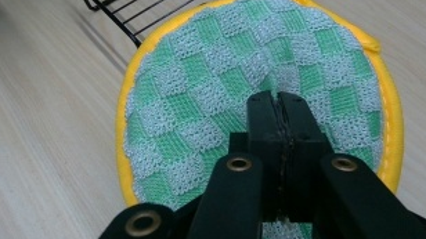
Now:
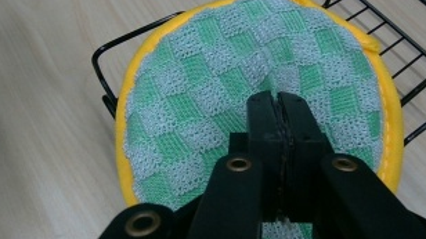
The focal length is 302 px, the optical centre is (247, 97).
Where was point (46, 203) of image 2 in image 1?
[44, 54]
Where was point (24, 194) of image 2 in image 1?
[30, 50]
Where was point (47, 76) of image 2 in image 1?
out of view
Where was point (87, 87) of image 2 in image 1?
out of view
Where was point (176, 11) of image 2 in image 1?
out of view
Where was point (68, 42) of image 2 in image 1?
out of view
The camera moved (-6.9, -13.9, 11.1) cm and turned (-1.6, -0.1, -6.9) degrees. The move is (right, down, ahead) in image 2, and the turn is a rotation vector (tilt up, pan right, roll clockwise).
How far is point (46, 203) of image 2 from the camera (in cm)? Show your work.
Match in image 1: (44, 54)
Lens distortion: small
With the camera's turn undone = (44, 54) rotated by (1.6, 0.1, 6.9) degrees = (51, 21)
Disparity in y = 21 - 203 = -182 px
Pixels from centre = 21 - 97 = -76 px
Depth = (focal length × move down - pixels from centre × move ahead) / disparity = (302 × (-13.9) - (-76) × 11.1) / (-182) = (-4197.8 - (-843.6)) / (-182) = -3354.2 / (-182) = 18.4 cm
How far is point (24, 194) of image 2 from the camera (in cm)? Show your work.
Match in image 1: (30, 50)
Lens distortion: small
With the camera's turn undone = (30, 50) rotated by (1.6, 0.1, 6.9) degrees = (37, 16)
Disparity in y = 16 - 194 = -178 px
Pixels from centre = 16 - 97 = -81 px
Depth = (focal length × move down - pixels from centre × move ahead) / disparity = (302 × (-13.9) - (-81) × 11.1) / (-178) = (-4197.8 - (-899.1)) / (-178) = -3298.7 / (-178) = 18.5 cm
